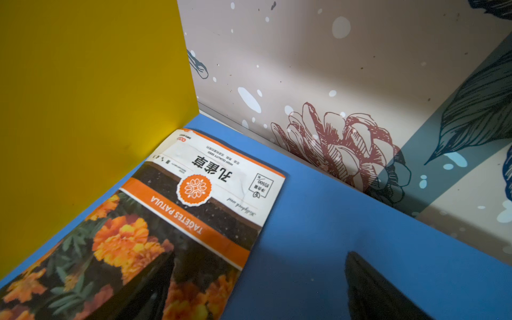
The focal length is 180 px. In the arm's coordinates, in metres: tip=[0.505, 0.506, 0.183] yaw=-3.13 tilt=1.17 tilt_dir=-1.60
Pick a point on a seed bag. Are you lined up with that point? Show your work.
Seed bag: at (193, 210)
Where the gripper would land, going straight down: (254, 268)
Offset right in the picture ≈ -0.044 m
Offset up in the picture ≈ 0.031 m
Picture right, in the arm's axes = (cos(yaw), sin(yaw)) = (cos(-3.13), sin(-3.13)) = (-1.000, -0.012)
Picture up, in the arm's axes = (-sin(yaw), cos(yaw)) = (0.012, -1.000)
Move = offset right × picture right + offset up × picture up = -0.044 × (-1.000, -0.012) + 0.031 × (0.012, -1.000) = (0.044, -0.030) m
Target = tip + move = (0.505, 0.506) + (0.044, -0.030) = (0.549, 0.476) m
Length of the move = √(0.044² + (-0.030)²) = 0.053 m
Lined up (within 0.02 m)? 0.053 ≥ 0.02, so no
